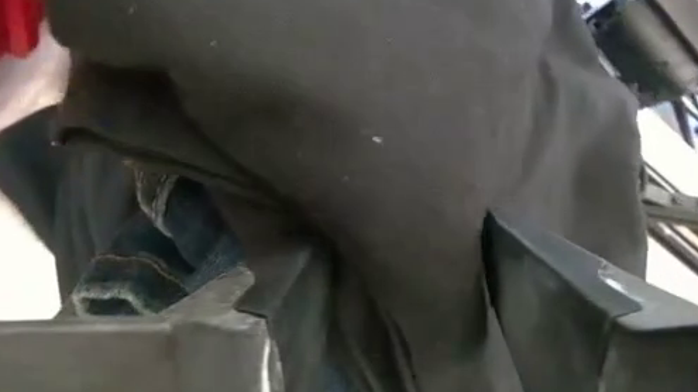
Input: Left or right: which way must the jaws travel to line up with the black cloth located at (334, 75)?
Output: left
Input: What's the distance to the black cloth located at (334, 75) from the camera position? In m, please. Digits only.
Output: 0.084
